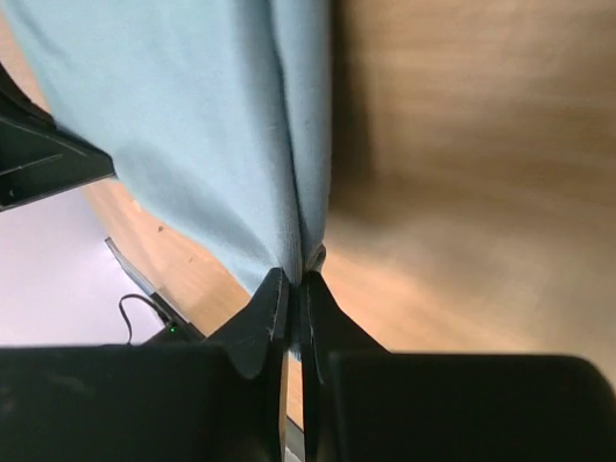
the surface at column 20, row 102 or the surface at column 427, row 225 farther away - the surface at column 20, row 102
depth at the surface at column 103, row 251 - 0.866 m
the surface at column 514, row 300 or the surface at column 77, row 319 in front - the surface at column 514, row 300
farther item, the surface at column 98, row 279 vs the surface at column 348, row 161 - the surface at column 98, row 279
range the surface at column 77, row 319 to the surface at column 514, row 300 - 0.920 m
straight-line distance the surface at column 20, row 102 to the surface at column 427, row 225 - 0.306 m
